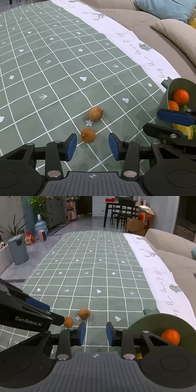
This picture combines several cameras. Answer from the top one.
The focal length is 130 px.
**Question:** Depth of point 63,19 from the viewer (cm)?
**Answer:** ~45.0 centimetres

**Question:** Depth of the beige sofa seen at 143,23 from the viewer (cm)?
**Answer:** ~57.6 centimetres

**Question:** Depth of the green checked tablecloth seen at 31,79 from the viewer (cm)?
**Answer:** ~26.2 centimetres

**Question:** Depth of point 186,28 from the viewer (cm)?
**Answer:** ~49.9 centimetres

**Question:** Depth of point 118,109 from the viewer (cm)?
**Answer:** ~26.3 centimetres

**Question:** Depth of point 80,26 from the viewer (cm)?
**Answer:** ~43.5 centimetres

